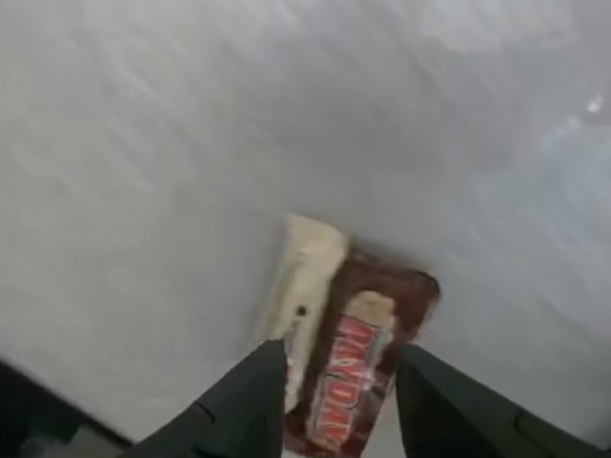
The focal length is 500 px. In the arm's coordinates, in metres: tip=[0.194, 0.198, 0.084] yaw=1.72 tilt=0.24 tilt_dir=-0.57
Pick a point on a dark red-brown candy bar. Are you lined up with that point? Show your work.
Dark red-brown candy bar: pixel (382, 297)
Where the gripper would land: (364, 209)
Error right in the image ≈ 0.009 m
Error up in the image ≈ -0.029 m
Image right, in the arm's axes = (cos(yaw), sin(yaw)) = (cos(1.72), sin(1.72)) = (-0.149, 0.989)
Image up, in the arm's axes = (-sin(yaw), cos(yaw)) = (-0.989, -0.149)
Move = error right × image right + error up × image up = 0.009 × (-0.149, 0.989) + (-0.029) × (-0.989, -0.149) = (0.027, 0.013) m
Target = tip + move = (0.194, 0.198) + (0.027, 0.013) = (0.221, 0.211) m
Length of the move = √(0.027² + 0.013²) = 0.030 m
Lined up (within 0.02 m)? 0.030 ≥ 0.02, so no
